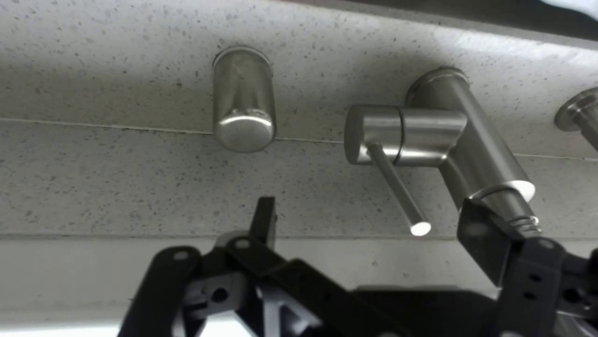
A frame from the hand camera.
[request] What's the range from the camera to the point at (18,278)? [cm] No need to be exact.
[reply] roughly 20 cm
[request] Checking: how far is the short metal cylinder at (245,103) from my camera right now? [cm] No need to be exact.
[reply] roughly 22 cm
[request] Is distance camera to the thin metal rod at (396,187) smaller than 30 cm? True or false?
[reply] true
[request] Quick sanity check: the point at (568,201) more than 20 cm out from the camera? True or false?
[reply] true
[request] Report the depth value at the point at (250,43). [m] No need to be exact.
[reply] roughly 0.25 m
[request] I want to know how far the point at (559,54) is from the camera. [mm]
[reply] roughly 283 mm
